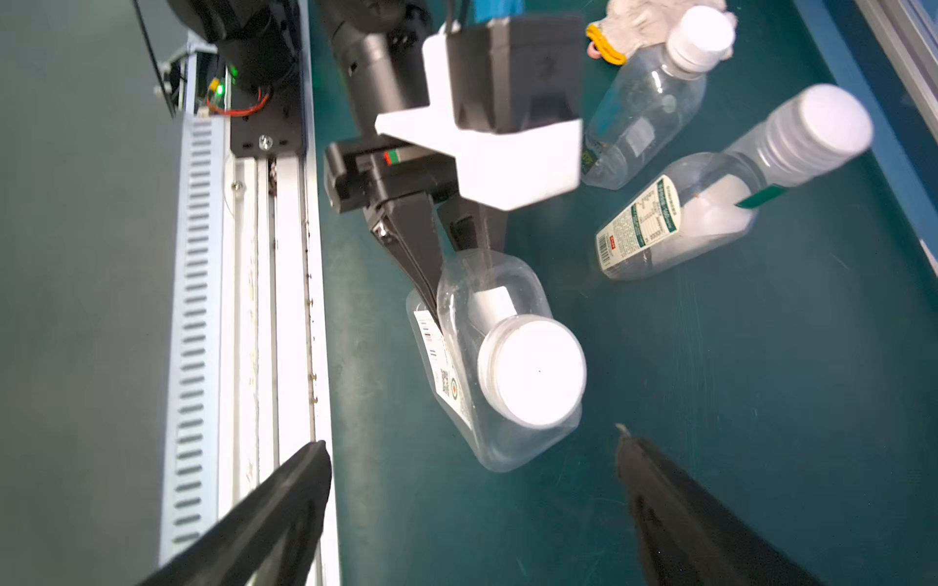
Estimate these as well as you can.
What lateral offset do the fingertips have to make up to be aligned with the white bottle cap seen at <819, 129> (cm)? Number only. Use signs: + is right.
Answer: 18
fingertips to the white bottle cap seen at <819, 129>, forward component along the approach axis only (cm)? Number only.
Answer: 12
